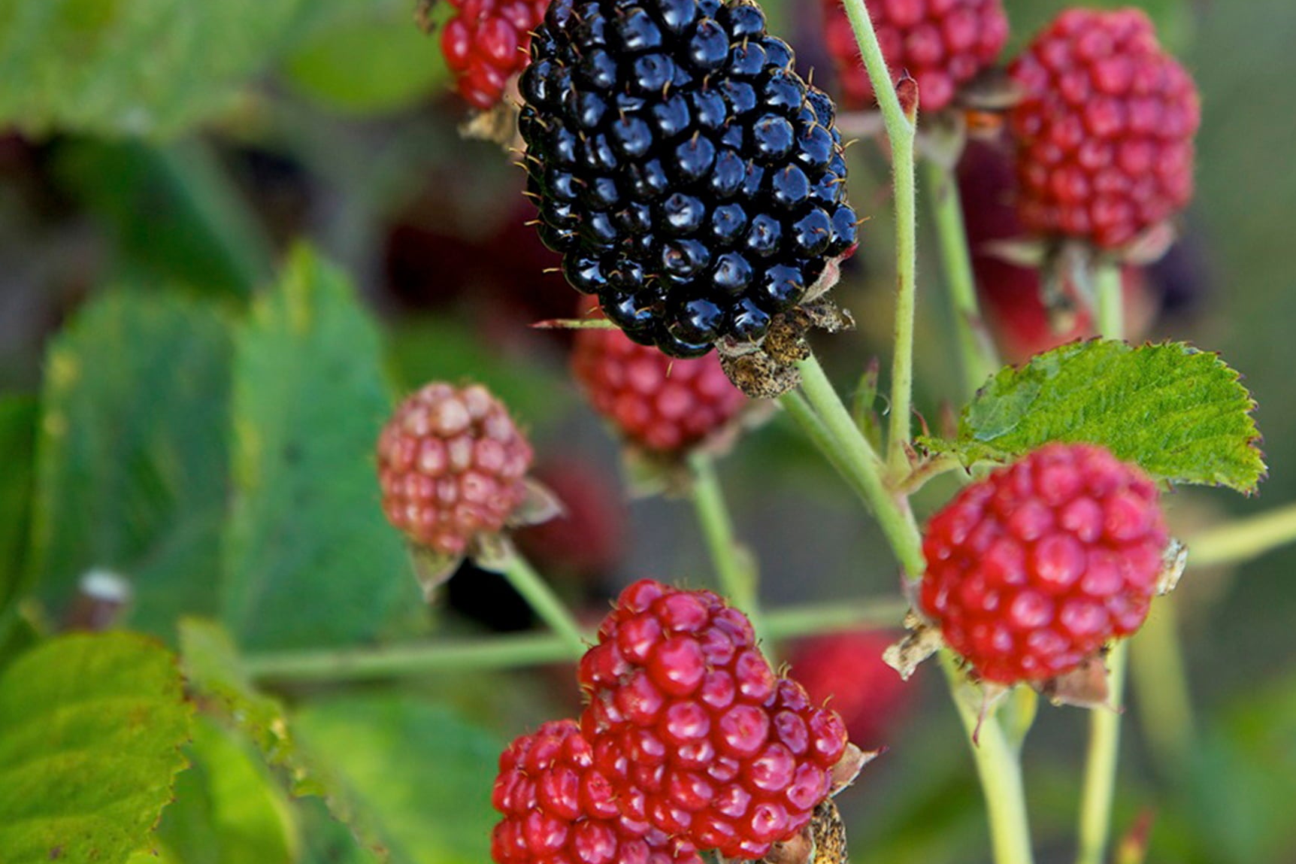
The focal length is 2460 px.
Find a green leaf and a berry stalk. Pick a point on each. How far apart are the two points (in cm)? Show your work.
Green leaf: at (310, 471), depth ≈ 19.7 cm
Berry stalk: at (899, 162), depth ≈ 14.6 cm
Offset in the image plane ≈ 5.0 cm
Depth offset = 19.7 − 14.6 = 5.1 cm
Straight-line distance = √(offset in the image plane² + depth offset²) = √(5.0² + 5.1²) = 7.1 cm
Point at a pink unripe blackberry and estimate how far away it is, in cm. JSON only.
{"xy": [1045, 562], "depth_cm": 13.9}
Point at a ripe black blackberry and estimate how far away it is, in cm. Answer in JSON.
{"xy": [679, 159], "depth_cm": 14.4}
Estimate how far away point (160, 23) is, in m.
0.220
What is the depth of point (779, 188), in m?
0.146
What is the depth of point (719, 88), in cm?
14.6
